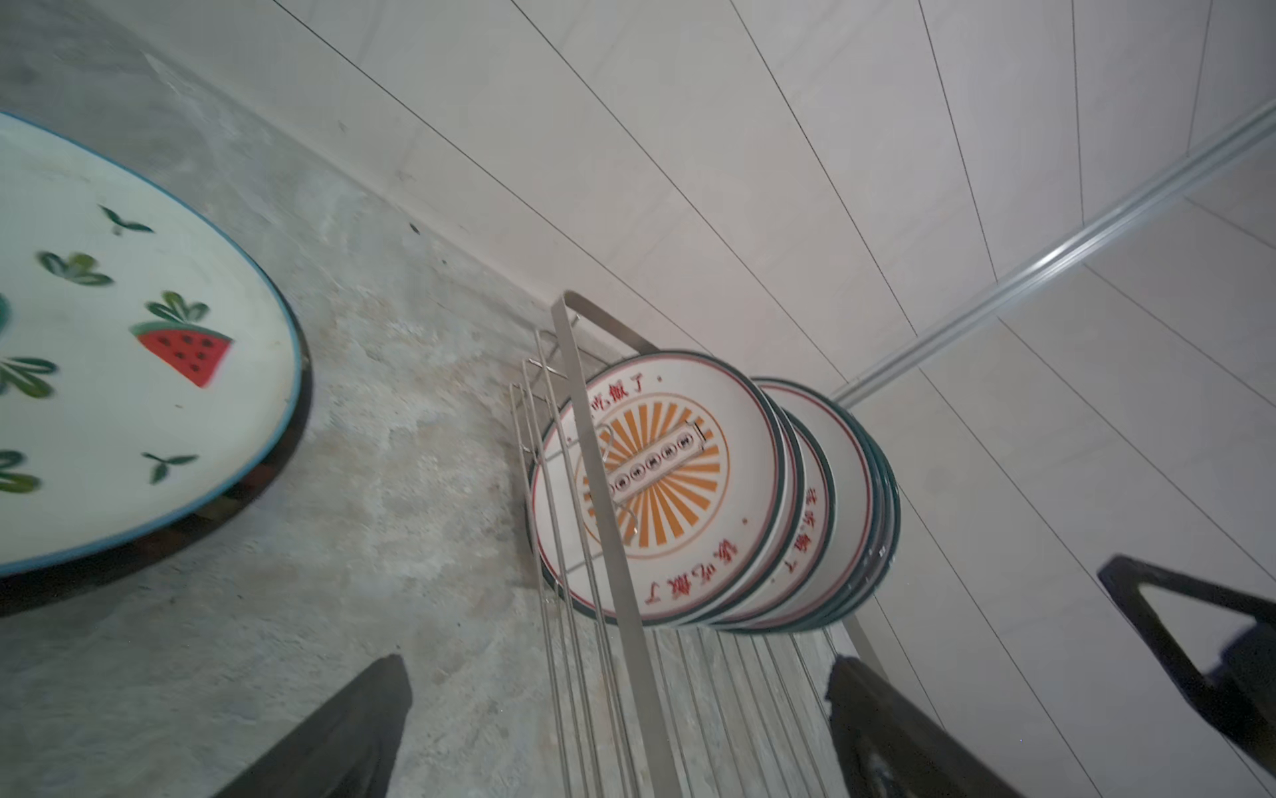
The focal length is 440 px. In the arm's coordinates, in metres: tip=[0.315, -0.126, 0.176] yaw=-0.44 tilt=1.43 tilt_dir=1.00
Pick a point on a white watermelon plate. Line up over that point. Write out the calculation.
White watermelon plate: at (104, 346)
Going straight down, the gripper lands: below the picture
Offset right in the picture ~ -0.165 m
Offset up in the picture ~ 0.130 m
Picture right, in the arm's axes = (cos(yaw), sin(yaw)) = (cos(-0.44), sin(-0.44)) = (0.905, -0.426)
Picture up, in the arm's axes = (-sin(yaw), cos(yaw)) = (0.426, 0.905)
Move = offset right * picture right + offset up * picture up = -0.165 * (0.905, -0.426) + 0.130 * (0.426, 0.905) = (-0.094, 0.188) m
Target = tip + move = (0.315, -0.126) + (-0.094, 0.188) = (0.221, 0.062) m
Distance to move = sqrt((-0.094)**2 + 0.188**2) = 0.210 m
Lined up to begin with (within 0.02 m)? 0.210 >= 0.02, so no
